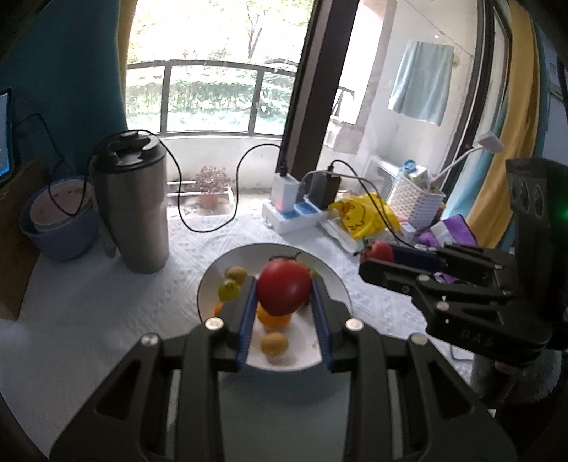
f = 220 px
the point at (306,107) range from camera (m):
0.367
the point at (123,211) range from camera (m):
0.179
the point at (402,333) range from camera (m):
0.239
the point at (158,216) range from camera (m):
0.216
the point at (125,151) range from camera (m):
0.164
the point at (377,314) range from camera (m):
0.263
